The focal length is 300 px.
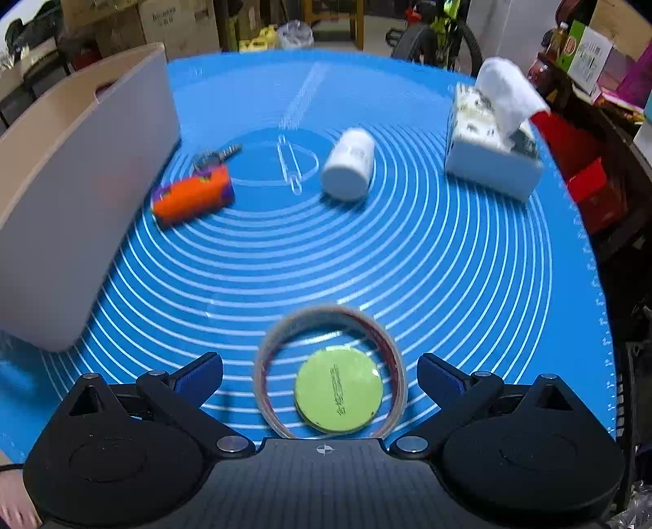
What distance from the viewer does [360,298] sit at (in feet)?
0.657

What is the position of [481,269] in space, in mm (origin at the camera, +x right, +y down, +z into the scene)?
(121, -14, 211)

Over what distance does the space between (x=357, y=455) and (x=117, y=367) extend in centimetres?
19.4

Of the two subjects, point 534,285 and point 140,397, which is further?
point 534,285

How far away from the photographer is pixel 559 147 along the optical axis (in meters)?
0.686

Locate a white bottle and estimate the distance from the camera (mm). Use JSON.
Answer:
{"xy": [350, 164], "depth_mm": 212}

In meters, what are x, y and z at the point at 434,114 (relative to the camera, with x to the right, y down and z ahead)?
(0.140, -0.217, 0.319)

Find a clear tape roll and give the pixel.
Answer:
[330,372]

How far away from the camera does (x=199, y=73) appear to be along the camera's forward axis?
0.394m

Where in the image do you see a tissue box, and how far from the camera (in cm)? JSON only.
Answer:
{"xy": [490, 151], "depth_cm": 21.8}

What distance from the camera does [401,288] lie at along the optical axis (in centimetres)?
20.3

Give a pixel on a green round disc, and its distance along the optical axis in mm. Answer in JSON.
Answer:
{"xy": [338, 394], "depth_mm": 155}

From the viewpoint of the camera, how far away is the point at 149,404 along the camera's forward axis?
0.245 feet

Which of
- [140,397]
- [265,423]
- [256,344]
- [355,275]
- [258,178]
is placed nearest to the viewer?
[140,397]

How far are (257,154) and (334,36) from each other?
7.303 ft

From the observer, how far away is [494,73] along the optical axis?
8.30 inches

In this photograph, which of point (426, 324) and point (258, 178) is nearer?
point (426, 324)

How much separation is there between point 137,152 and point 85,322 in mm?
147

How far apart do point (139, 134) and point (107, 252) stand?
103 millimetres

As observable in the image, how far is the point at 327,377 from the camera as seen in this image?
15.9 cm

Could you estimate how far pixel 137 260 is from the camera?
8.48 inches
